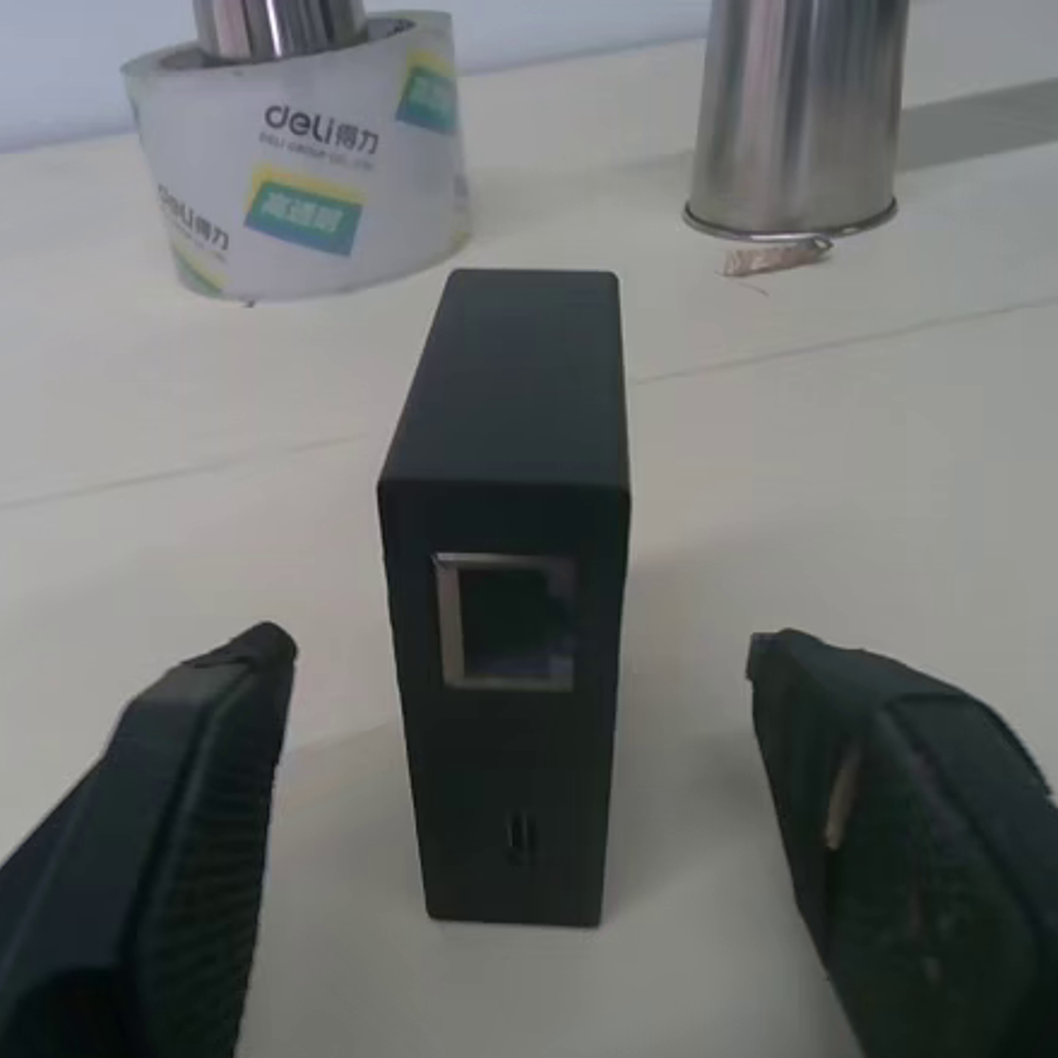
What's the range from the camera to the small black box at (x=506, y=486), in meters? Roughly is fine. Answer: It's 0.08 meters away.
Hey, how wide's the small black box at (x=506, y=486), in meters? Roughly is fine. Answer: Probably around 0.02 meters.
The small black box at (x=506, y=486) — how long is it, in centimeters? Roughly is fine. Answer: 8 centimeters or so.
